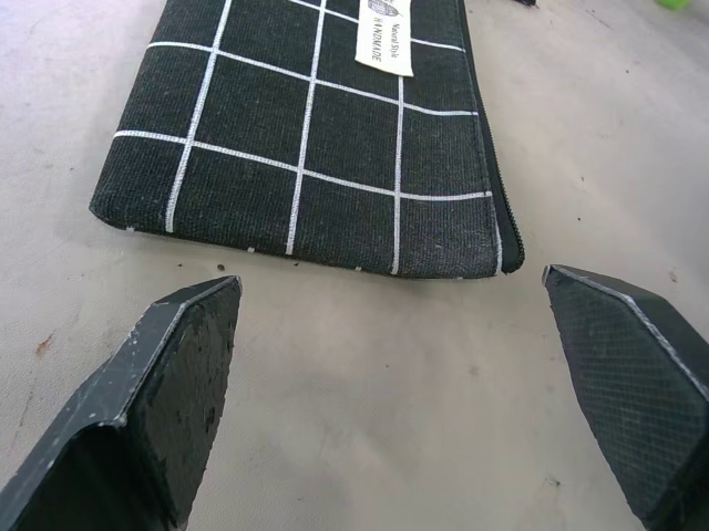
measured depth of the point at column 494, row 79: 0.204 m
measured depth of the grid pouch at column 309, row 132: 0.150 m
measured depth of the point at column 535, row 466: 0.127 m
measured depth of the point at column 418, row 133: 0.166 m
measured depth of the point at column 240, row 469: 0.107 m
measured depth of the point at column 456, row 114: 0.177 m
